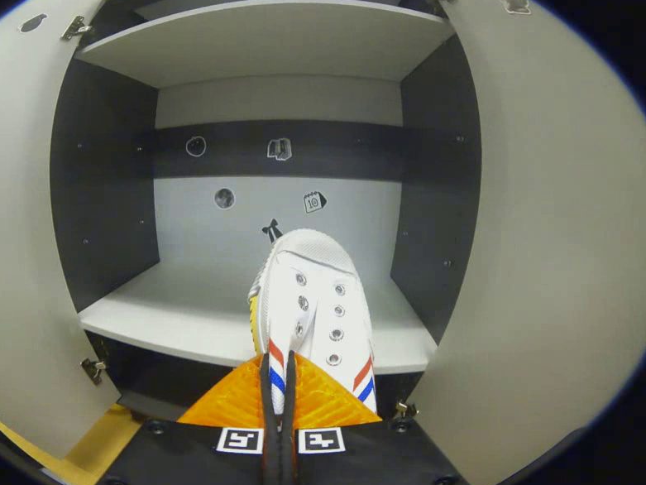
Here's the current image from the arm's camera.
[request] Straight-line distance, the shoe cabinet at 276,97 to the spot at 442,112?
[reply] approx. 31.0 cm
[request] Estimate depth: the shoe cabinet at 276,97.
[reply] approx. 42.9 cm
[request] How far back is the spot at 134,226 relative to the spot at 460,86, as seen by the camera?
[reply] approx. 18.5 cm
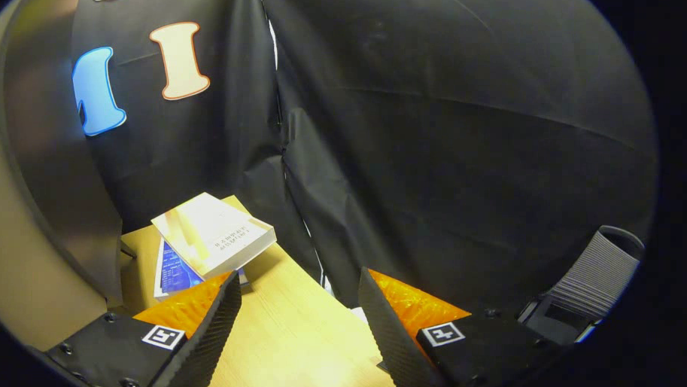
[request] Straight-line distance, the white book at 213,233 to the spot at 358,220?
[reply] approx. 45.4 cm
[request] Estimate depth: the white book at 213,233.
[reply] approx. 38.6 cm
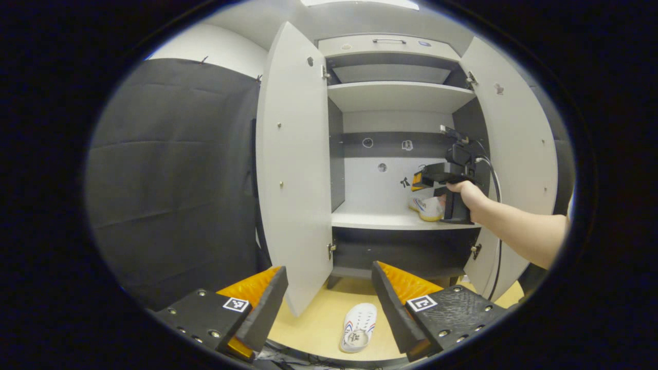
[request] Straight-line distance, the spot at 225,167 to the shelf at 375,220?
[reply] approx. 83.7 cm
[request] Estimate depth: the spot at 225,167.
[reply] approx. 79.5 cm
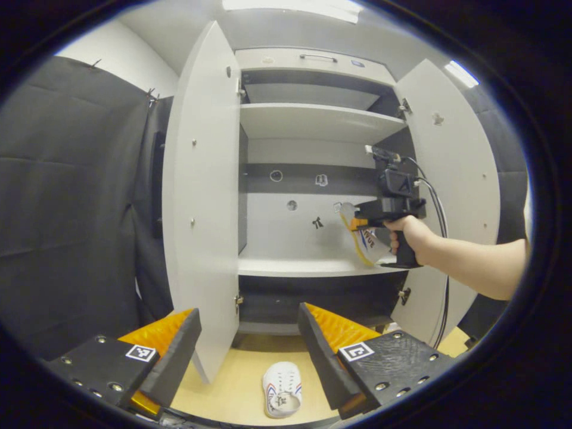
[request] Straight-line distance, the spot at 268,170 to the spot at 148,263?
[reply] approx. 79.1 cm
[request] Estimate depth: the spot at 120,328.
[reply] approx. 49.2 cm
